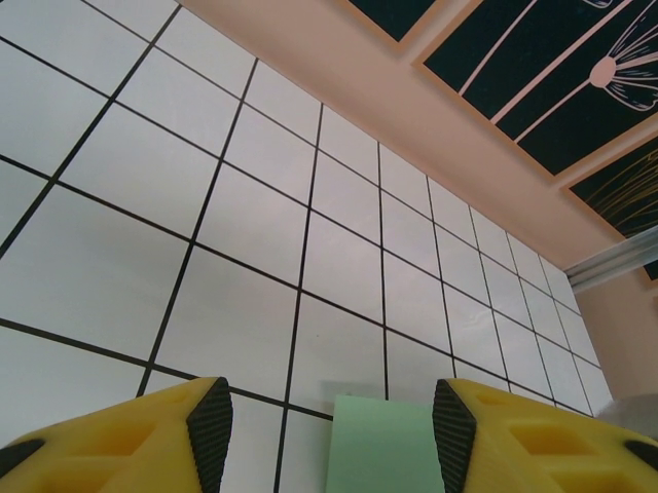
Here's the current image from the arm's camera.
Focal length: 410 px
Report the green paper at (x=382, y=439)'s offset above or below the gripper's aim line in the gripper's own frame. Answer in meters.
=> 0.199 down
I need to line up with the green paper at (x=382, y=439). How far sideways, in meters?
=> 0.041 to the right
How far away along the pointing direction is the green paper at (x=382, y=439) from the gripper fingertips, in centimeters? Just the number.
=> 14.7
